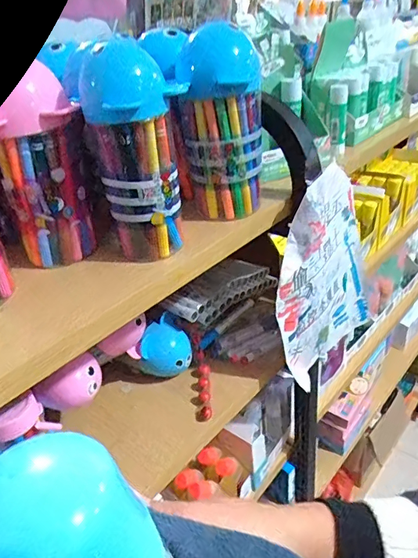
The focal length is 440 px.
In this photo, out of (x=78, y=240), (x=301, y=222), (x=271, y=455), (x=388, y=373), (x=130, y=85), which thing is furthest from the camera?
(x=388, y=373)

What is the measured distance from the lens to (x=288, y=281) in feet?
1.805

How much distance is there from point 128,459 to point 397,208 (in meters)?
0.710

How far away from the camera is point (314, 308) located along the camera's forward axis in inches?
24.18

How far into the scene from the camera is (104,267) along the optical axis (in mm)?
458

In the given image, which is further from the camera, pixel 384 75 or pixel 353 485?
pixel 353 485

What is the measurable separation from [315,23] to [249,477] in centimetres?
77.9

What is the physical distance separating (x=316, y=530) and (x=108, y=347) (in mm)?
381

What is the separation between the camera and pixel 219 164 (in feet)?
1.573

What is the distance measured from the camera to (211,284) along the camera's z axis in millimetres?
663

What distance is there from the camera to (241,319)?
0.704 m

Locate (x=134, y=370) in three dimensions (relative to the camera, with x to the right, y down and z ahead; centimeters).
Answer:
(-10.8, 13.4, 65.2)

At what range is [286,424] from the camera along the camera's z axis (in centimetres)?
80.8

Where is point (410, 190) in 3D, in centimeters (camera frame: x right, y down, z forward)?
(42.5, -18.6, 93.9)

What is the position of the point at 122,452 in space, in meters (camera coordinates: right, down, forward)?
(-0.109, 0.220, 0.564)

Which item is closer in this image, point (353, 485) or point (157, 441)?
point (157, 441)

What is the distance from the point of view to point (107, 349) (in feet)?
1.903

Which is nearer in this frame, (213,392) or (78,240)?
(78,240)

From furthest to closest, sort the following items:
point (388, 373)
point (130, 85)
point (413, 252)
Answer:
point (388, 373) > point (413, 252) > point (130, 85)

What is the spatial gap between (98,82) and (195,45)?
5.49 inches

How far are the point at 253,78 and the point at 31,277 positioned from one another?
309 millimetres

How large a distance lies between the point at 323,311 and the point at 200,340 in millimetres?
185

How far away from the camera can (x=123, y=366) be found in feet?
2.136
